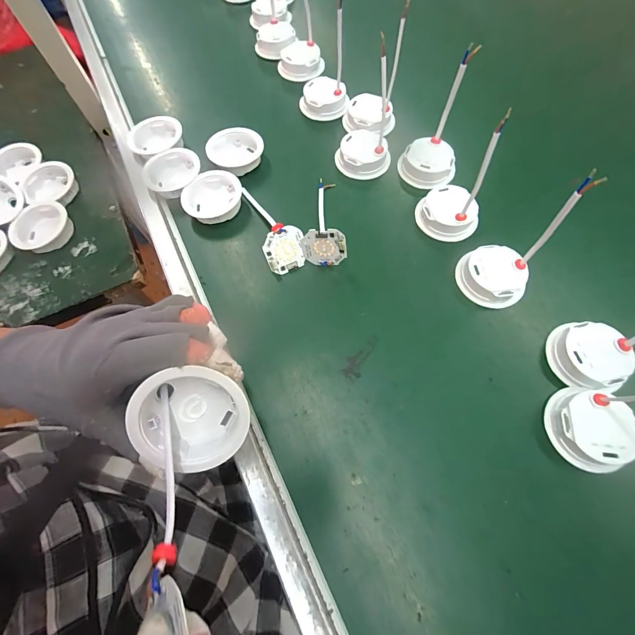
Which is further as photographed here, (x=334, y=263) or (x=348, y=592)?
(x=334, y=263)

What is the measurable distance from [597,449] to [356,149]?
15.90 inches

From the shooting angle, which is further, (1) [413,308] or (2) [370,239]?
(2) [370,239]

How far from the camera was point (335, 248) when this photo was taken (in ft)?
1.185

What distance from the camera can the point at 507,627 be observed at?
403 millimetres

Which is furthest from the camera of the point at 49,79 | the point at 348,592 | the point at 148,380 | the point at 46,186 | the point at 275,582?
the point at 49,79

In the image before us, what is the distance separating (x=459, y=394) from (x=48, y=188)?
604mm

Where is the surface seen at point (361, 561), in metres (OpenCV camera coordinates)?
(0.036, 0.197, 0.270)

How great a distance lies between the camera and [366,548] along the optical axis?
27.4cm

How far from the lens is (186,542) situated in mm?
350

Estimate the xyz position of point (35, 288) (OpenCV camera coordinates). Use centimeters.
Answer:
(-34.9, -3.6, 41.4)

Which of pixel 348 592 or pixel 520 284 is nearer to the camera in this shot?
pixel 348 592

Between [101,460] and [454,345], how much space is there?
1.290ft

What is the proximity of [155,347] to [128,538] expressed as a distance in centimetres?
22.7

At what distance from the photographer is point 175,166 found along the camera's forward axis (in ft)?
1.486

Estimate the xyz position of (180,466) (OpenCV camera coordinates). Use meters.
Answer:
(-0.088, 0.096, 0.216)

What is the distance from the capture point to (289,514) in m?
0.287

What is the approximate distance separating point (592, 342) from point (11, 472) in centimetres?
54.6

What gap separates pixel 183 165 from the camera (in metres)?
0.453

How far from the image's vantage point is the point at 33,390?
0.663 ft

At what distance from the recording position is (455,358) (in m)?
0.338

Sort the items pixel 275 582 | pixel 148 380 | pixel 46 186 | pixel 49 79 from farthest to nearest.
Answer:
pixel 49 79, pixel 46 186, pixel 275 582, pixel 148 380

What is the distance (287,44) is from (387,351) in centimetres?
51.8
